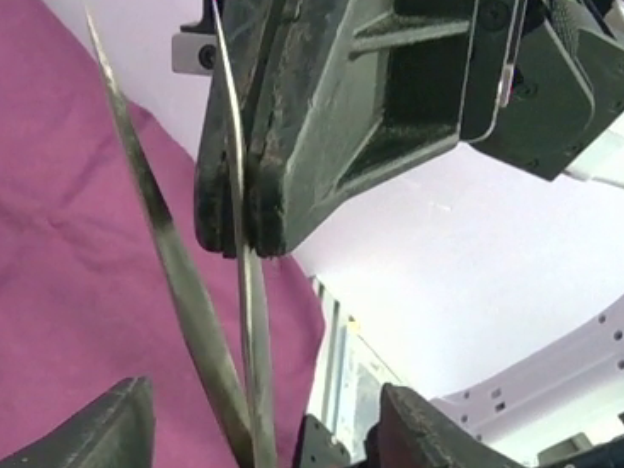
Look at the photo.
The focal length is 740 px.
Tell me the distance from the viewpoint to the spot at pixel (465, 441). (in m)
About 0.10 metres.
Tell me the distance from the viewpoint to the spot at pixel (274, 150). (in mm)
About 97 millimetres.
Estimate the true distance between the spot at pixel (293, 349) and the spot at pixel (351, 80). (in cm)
About 62 centimetres.
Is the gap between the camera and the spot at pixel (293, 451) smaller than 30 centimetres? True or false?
False.
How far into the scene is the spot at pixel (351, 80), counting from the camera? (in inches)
About 5 inches.
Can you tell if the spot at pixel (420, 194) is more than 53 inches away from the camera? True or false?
False.
